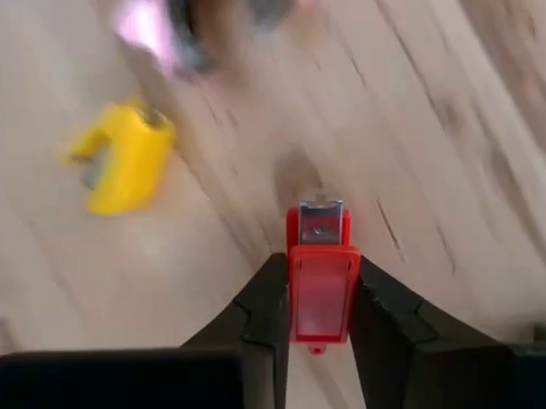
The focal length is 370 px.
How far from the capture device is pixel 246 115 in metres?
0.123

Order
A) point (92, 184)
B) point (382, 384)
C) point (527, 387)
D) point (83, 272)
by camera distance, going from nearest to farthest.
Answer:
point (527, 387) < point (382, 384) < point (92, 184) < point (83, 272)

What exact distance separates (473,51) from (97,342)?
6.99 inches

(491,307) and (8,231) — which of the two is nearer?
(491,307)

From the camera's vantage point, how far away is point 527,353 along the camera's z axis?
35mm

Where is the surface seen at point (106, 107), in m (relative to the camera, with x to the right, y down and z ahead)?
(-0.063, -0.037, 0.141)

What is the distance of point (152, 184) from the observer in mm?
135

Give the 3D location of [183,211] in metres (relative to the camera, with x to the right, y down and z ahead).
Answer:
(-0.033, 0.003, 0.137)

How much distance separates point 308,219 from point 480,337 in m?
0.048

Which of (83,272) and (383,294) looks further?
(83,272)

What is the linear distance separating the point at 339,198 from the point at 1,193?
150 millimetres

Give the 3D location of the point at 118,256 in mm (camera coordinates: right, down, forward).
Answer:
(-62, 21, 149)

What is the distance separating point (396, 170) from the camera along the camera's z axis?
11.0 cm

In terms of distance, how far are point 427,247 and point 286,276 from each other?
4.9 centimetres

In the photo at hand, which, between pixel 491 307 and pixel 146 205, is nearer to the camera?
pixel 491 307

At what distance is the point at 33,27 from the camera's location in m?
0.146

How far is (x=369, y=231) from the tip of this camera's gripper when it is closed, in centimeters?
2.0

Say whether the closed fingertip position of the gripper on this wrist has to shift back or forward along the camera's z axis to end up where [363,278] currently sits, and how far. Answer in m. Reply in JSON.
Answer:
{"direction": "back", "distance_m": 0.023}

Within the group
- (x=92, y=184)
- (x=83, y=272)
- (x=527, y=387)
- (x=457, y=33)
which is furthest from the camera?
(x=83, y=272)

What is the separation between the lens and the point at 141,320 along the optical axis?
15.1cm

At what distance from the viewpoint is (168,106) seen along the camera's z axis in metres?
0.132

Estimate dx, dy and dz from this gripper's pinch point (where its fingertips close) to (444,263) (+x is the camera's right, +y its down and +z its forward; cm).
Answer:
(3.8, -0.1, 0.1)

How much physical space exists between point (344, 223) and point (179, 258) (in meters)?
0.071

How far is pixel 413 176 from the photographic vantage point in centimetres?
10.9

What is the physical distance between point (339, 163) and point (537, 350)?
0.085 m

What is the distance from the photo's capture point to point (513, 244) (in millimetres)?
103

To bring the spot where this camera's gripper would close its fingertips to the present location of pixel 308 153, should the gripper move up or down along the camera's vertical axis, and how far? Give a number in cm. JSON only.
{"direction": "up", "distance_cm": 3.5}
